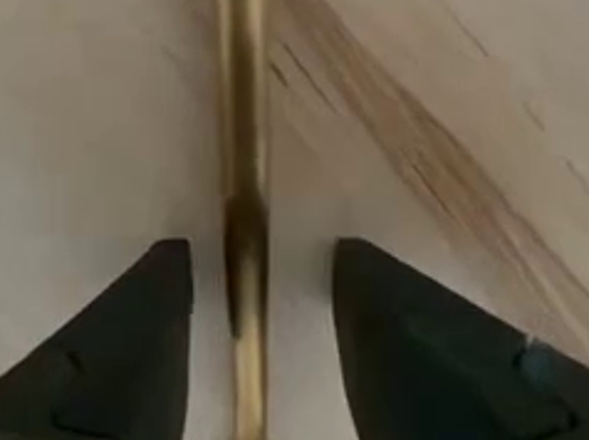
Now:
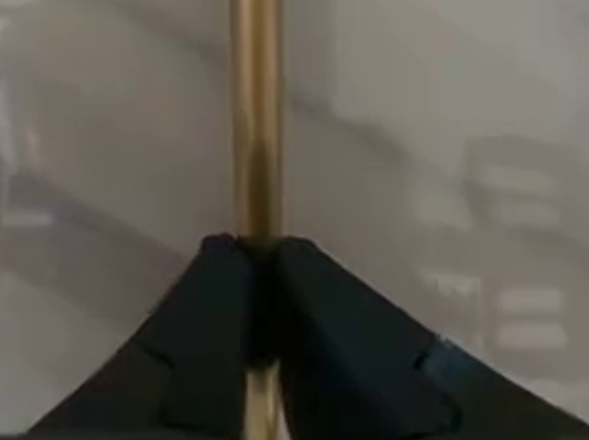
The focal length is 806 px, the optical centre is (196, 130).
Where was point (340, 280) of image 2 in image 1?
on the gripper
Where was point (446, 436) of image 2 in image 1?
on the gripper
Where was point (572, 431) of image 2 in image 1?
on the gripper
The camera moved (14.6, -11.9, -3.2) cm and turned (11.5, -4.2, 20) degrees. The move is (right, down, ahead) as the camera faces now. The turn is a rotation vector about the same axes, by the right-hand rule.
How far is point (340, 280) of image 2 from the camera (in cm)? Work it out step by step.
Same point in image 1: it moves with the camera, so can't triangulate
Estimated depth ≈ 9.1 cm
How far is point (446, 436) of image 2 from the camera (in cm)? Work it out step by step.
Same point in image 1: it moves with the camera, so can't triangulate
Estimated depth ≈ 5.8 cm
